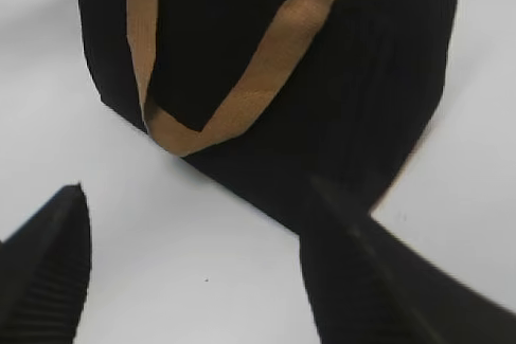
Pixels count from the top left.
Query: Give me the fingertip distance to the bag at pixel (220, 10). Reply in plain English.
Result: Distance from the fingertips to the bag at pixel (220, 10): 22.8 centimeters.
